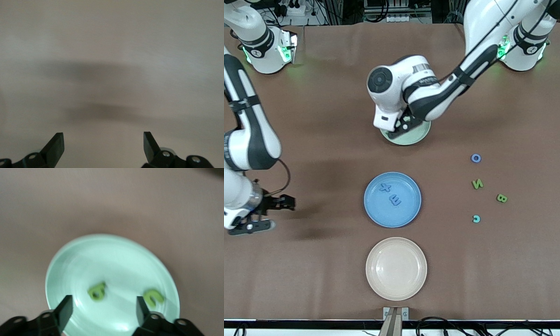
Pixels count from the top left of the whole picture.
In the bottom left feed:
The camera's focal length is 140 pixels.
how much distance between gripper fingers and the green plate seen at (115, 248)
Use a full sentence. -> The distance from the fingertips to the green plate seen at (115, 248) is 75 millimeters.
